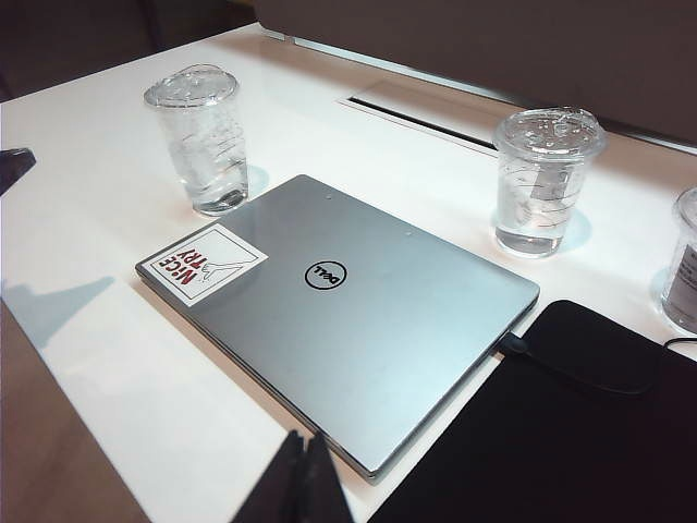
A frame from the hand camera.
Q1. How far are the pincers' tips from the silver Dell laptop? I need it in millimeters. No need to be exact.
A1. 332 mm

